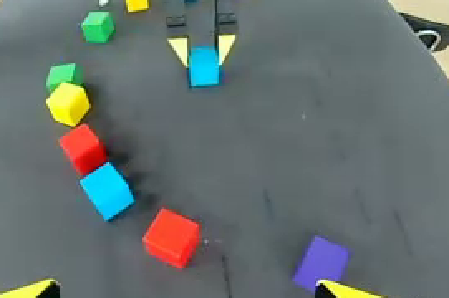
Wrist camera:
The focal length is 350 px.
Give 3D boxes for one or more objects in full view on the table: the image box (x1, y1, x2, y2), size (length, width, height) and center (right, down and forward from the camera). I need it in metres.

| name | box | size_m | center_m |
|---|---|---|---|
| purple cube | [293, 235, 350, 291] | [0.032, 0.031, 0.031] | [0.071, 0.089, 0.243] |

